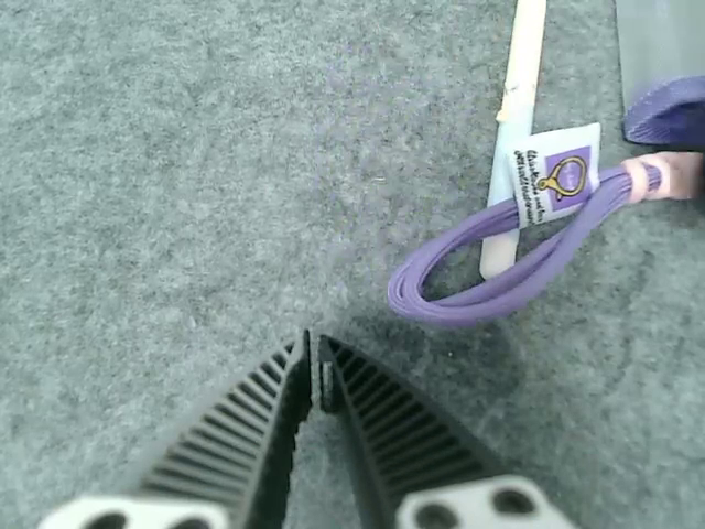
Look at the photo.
**Question:** How far is the spot at pixel (445, 160) away from the spot at pixel (273, 150) (inches)? Digits only.
**Answer:** 2.6

**Question:** Could you estimate how far the spot at pixel (47, 413) is from the camera (inches)? Digits only.
**Answer:** 6.1

**Question:** How far do you reckon the spot at pixel (568, 334) is from the spot at pixel (52, 183) (inches)? Digits only.
**Answer:** 7.5

**Question:** Looking at this photo, what's the depth of the spot at pixel (273, 150) (inches)? Digits only.
**Answer:** 7.4

**Question:** What's the depth to the spot at pixel (153, 131) (inches)? Digits only.
**Answer:** 7.5

**Question:** What's the distance to the spot at pixel (445, 160) from the camera position (inches)? Digits only.
**Answer:** 7.4

**Question:** How far does the spot at pixel (584, 453) lie from the point of view of this shot (inches)? Digits only.
**Answer:** 6.0

